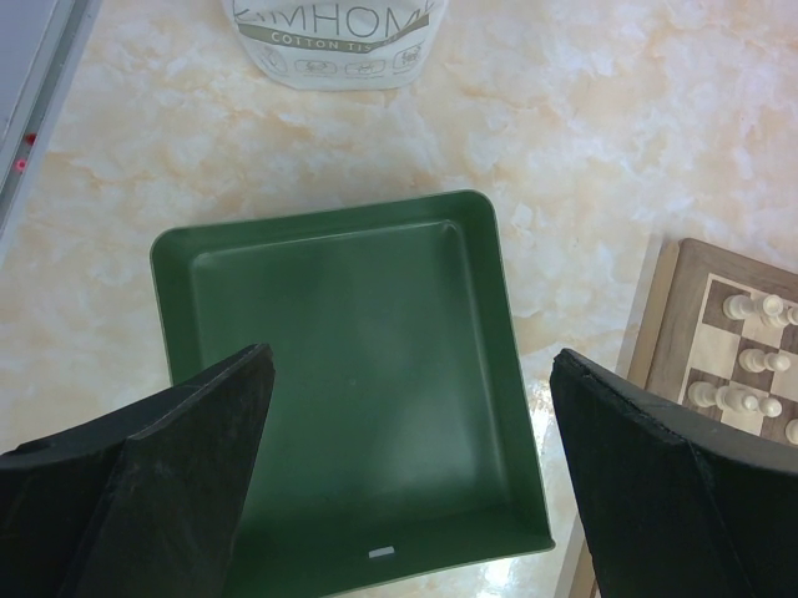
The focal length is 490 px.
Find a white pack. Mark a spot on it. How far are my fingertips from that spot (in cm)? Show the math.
Where the fingertips would meet: pixel (408, 362), depth ≈ 14.9 cm
White pack: pixel (358, 44), depth ≈ 26.2 cm
Ahead = object depth - fingertip depth = 26.2 - 14.9 = 11.3 cm
Right of the fingertips ≈ -2.6 cm
Down from the fingertips ≈ -15.8 cm
Straight-line distance = √(ahead² + right² + down²) = √(11.3² + (-2.6)² + (-15.8)²) = 19.6 cm
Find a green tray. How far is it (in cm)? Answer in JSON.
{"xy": [397, 454], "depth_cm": 30.8}
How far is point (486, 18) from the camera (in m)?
0.338
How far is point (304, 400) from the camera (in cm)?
30.3
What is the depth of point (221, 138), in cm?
30.8
